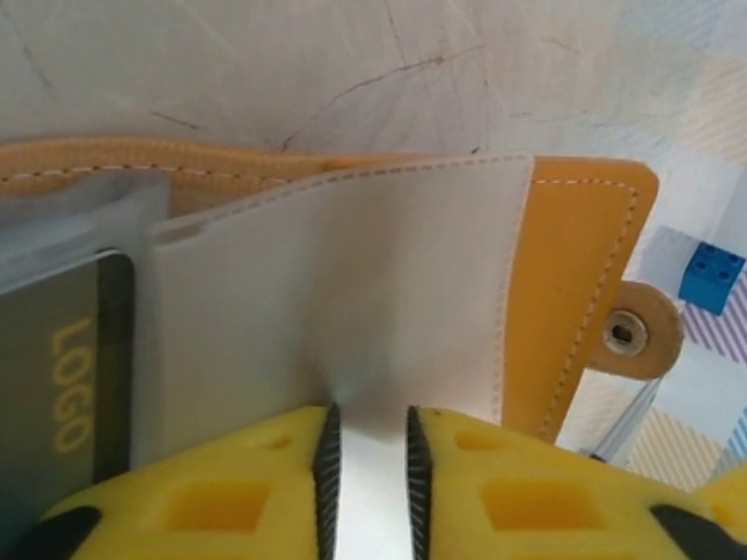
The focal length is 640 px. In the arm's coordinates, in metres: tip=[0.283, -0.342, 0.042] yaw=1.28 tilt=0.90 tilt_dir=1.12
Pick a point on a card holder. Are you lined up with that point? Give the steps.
Card holder: pixel (591, 204)
Where the gripper would land, going straight down: (359, 430)
Error right in the picture ~ 0.039 m
Error up in the picture ~ 0.025 m
Picture right, in the arm's axes = (cos(yaw), sin(yaw)) = (cos(1.28), sin(1.28)) = (0.287, 0.958)
Picture up, in the arm's axes = (-sin(yaw), cos(yaw)) = (-0.958, 0.287)
Move = error right * picture right + error up * picture up = 0.039 * (0.287, 0.958) + 0.025 * (-0.958, 0.287) = (-0.013, 0.045) m
Target = tip + move = (0.283, -0.342) + (-0.013, 0.045) = (0.270, -0.297) m
Length of the move = sqrt((-0.013)**2 + 0.045**2) = 0.047 m
Lined up (within 0.02 m)? 0.047 >= 0.02, so no
